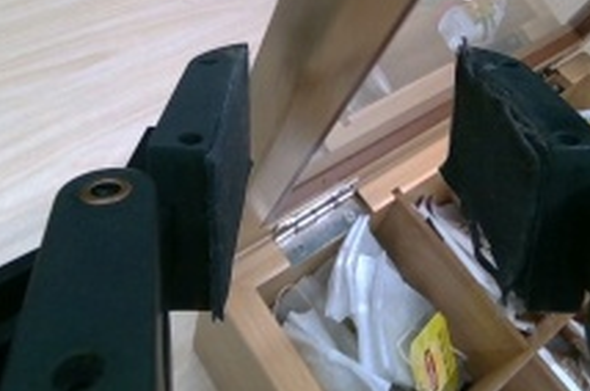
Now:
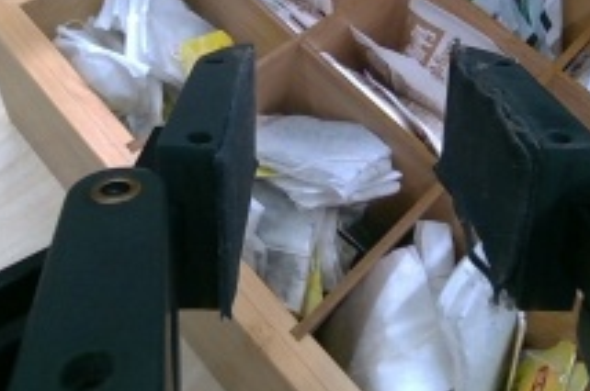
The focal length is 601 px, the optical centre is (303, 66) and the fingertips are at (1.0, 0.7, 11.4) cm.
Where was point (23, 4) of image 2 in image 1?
[259, 286]
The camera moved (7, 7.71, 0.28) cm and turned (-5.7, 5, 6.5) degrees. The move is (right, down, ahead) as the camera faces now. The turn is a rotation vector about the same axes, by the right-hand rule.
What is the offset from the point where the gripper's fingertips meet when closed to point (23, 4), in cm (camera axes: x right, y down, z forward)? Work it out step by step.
Match in image 1: (259, 286)
Lens distortion: small
With the camera's turn undone = (259, 286) rotated by (5.7, -5, -6.5) degrees = (229, 228)
Parallax in y = 228 - 4 = 224 px
Pixels from centre = 228 - 66 = 162 px
Depth = (focal length * move down - pixels from centre * move ahead) / parallax = (601 * 7.71 - 162 * 0.28) / 224 = (4633.71 - 45.36) / 224 = 4588.35 / 224 = 20.5 cm
Right of the camera = (x - centre x) * depth / focal length = (23 - 303) * 20.5 / 601 = -9.6 cm
Down from the camera = (y - centre y) * depth / focal length = (4 - 66) * 20.5 / 601 = -2.1 cm
From the fingertips = (right, down, depth) - fingertips = (-9.6, -2.1, 20.5) - (1.0, 0.7, 11.4) = (-10.6, -2.8, 9.1) cm
Between the fingers? no
